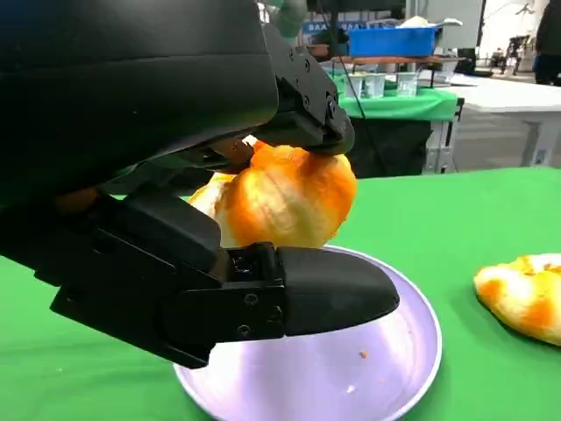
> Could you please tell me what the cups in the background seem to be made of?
They seem to be made of clear plastic or glass.
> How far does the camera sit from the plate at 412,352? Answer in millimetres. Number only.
249
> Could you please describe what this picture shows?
A black robotic gripper holds a golden-brown piece of bread above a pale plate on a green surface, with another piece of bread to the right and a second table in the background.
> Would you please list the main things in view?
Black gripper, bread, pale plate, green surface, clear cups, blue container
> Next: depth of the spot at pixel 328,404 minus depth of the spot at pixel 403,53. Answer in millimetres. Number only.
-727
